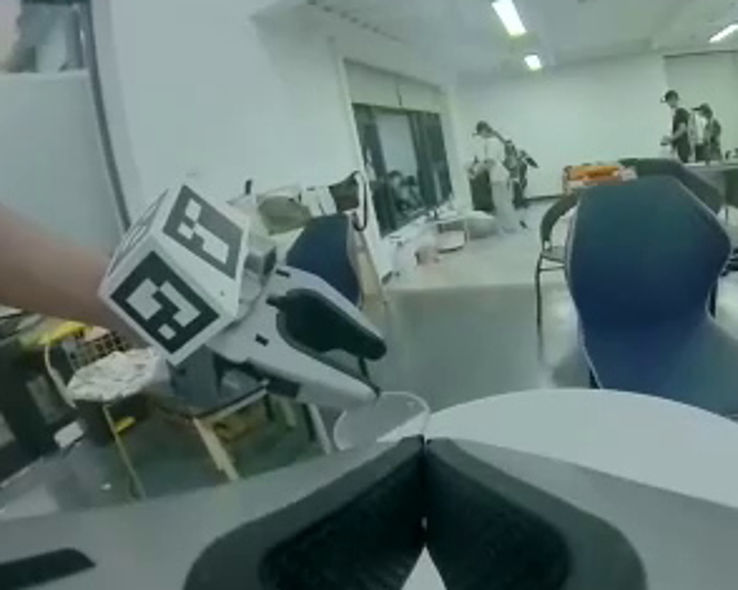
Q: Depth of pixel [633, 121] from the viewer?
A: 4.70 m
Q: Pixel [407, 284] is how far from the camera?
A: 3.99 m
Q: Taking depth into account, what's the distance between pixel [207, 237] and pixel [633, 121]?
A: 6.71 m
